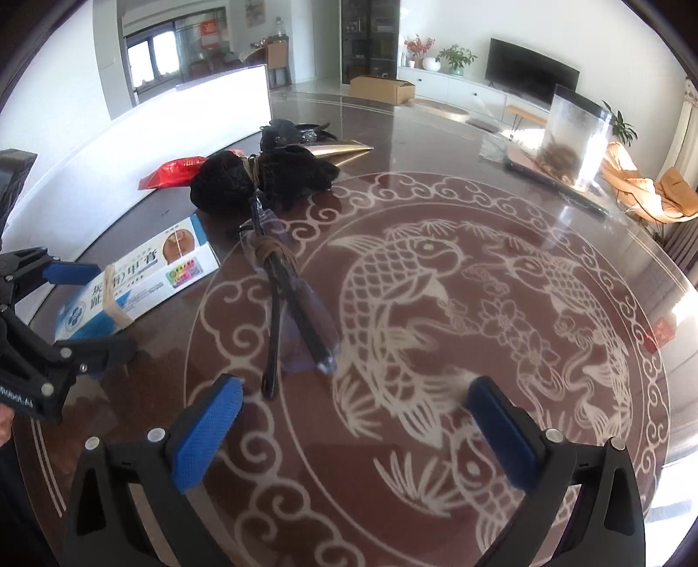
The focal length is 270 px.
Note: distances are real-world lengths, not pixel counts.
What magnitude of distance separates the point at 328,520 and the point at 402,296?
0.118 meters

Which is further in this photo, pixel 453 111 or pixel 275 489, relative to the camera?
pixel 453 111

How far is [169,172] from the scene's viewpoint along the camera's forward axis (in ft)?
0.558

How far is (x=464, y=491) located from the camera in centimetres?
8.7

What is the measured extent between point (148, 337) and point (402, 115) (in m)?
0.444

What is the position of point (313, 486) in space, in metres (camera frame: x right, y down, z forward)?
(-0.017, 0.077, 0.090)

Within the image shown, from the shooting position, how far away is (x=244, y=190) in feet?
0.571

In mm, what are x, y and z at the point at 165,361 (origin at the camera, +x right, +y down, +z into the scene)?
(-105, 35, 120)

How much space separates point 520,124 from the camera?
1.691 meters

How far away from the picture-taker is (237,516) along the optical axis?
7.9 centimetres

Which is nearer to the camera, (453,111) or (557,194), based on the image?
(557,194)

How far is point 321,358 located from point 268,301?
0.063 meters

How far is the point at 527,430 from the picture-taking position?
0.218 ft

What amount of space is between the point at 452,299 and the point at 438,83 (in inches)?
116.17

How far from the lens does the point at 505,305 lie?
142 millimetres

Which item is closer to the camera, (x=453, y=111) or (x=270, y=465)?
(x=270, y=465)

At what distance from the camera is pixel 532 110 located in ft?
5.075
